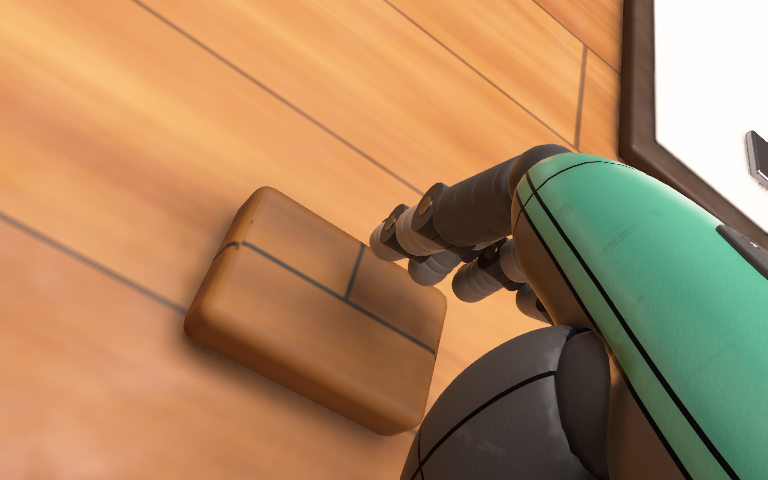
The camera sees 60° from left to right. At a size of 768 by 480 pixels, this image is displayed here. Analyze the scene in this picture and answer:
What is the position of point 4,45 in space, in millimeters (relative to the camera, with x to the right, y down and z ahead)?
(-132, -68, 230)

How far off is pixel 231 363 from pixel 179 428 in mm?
28

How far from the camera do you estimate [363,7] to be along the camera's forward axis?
1.156ft

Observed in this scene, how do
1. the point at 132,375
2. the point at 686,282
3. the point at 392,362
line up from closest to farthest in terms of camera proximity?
1. the point at 686,282
2. the point at 132,375
3. the point at 392,362

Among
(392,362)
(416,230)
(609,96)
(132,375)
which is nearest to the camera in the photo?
(416,230)

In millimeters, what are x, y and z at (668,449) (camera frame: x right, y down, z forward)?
(34, 25, 78)

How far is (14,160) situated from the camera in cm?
21.5

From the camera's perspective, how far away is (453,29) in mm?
392

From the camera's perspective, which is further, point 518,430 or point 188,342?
point 188,342

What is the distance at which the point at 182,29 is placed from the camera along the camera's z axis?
0.277 m

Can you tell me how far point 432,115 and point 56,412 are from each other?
0.228 meters

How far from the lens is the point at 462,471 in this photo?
10.2 cm

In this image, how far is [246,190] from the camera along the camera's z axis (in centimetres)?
26.2

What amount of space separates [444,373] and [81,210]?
15.5 cm

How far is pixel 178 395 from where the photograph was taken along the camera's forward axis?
0.702 feet

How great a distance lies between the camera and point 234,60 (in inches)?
11.27

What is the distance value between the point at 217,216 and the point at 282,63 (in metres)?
0.090

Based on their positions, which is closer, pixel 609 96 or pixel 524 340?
pixel 524 340

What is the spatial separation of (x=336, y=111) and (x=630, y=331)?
0.776 feet

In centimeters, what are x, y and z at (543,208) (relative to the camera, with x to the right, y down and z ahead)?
(2.9, -0.6, 12.1)

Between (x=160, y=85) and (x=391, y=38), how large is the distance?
14.1cm

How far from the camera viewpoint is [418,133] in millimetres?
335

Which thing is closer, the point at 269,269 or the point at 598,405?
the point at 598,405
